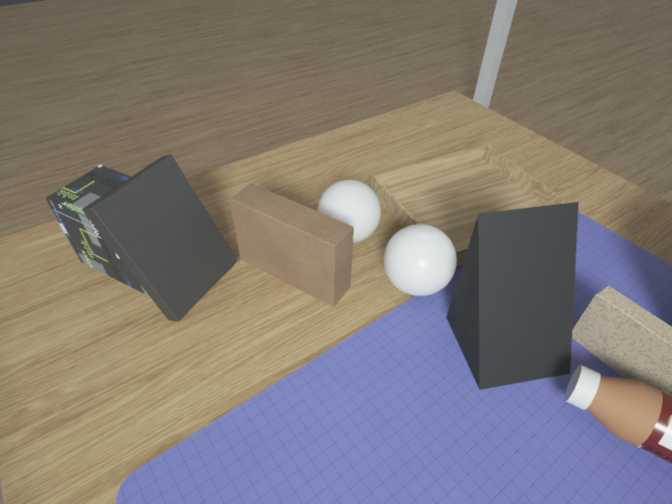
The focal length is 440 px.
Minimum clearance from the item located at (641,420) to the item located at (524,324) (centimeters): 1.5cm
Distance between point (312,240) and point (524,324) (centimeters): 18.3cm
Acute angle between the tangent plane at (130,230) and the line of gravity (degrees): 27 degrees
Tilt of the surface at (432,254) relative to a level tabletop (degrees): 37 degrees
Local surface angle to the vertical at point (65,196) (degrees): 90 degrees
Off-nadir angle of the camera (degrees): 46 degrees
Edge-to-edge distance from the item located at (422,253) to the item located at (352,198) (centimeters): 3.1cm
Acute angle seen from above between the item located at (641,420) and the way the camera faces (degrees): 59 degrees
